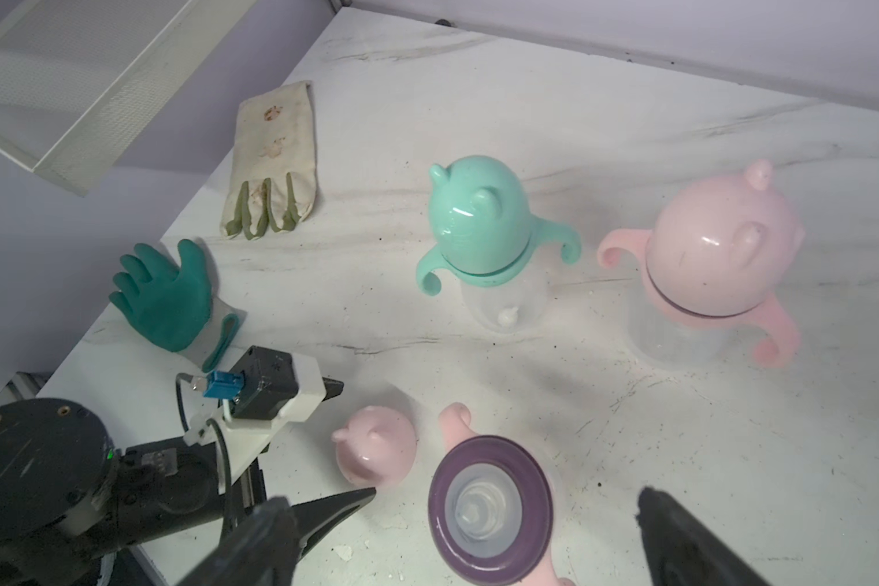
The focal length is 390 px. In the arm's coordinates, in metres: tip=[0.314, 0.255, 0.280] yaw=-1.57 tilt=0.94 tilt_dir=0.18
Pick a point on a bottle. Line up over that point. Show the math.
Bottle: at (488, 526)
Spot straight below the gripper: (516, 507)
Error right in the image ≈ -0.013 m
Error up in the image ≈ -0.008 m
Image right, in the arm's axes = (cos(yaw), sin(yaw)) = (cos(-1.57), sin(-1.57)) = (0.001, -1.000)
Image up, in the arm's axes = (-sin(yaw), cos(yaw)) = (1.000, 0.001)
Move = error right × image right + error up × image up = -0.013 × (0.001, -1.000) + (-0.008) × (1.000, 0.001) = (-0.008, 0.013) m
Goal = tip + move = (0.314, 0.255) + (-0.008, 0.013) = (0.306, 0.268) m
Distance to move = √((-0.008)² + 0.013²) = 0.015 m
Lined up before moving (within 0.02 m)? 0.015 < 0.02, so yes
